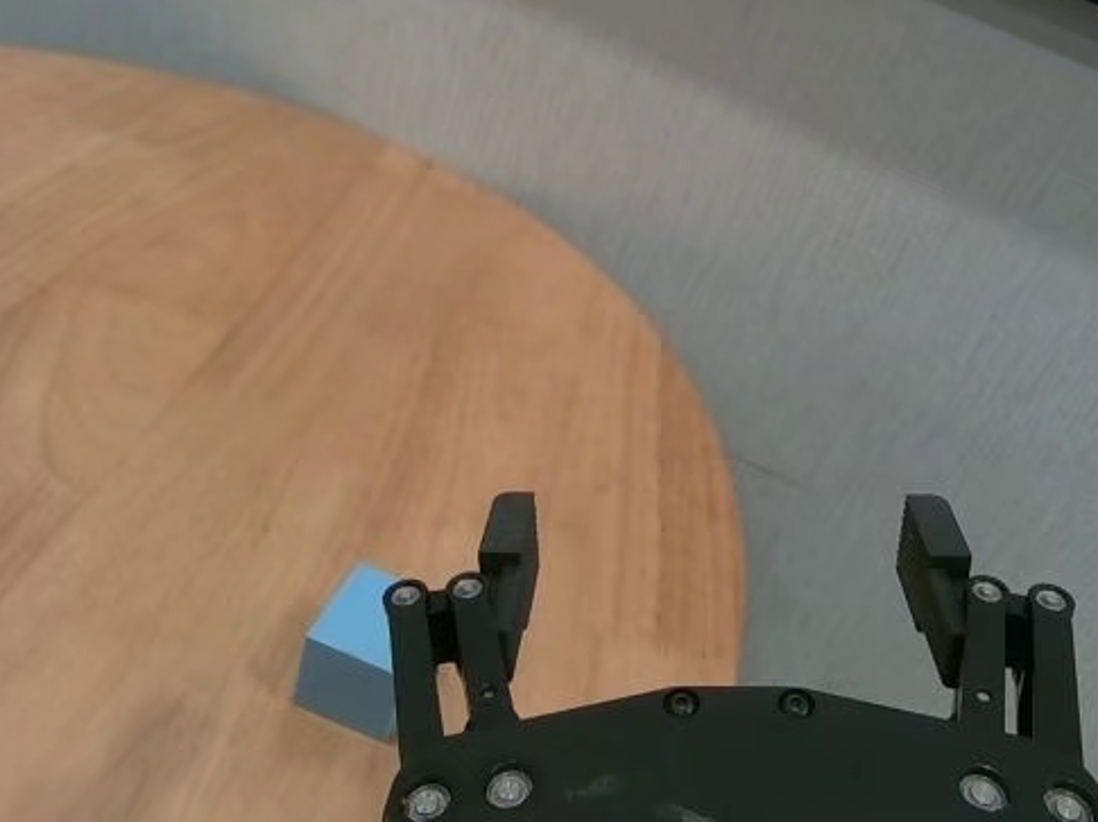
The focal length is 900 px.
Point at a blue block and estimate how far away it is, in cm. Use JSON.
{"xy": [347, 680], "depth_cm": 24.6}
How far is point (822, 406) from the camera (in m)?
0.592
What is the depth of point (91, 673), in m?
0.244
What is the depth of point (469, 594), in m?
0.139
